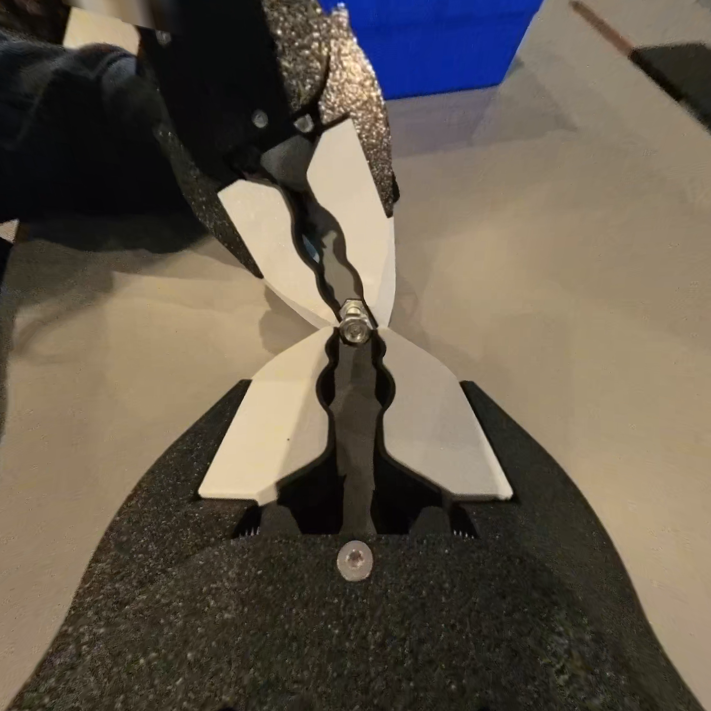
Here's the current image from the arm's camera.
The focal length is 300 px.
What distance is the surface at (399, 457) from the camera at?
6.9cm

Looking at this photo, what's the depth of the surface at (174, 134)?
12.4cm

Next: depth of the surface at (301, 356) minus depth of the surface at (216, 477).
3.9cm

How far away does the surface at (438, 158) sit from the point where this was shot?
25.1cm

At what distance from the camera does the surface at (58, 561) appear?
13.3cm

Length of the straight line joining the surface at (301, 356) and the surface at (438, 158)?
23.9cm

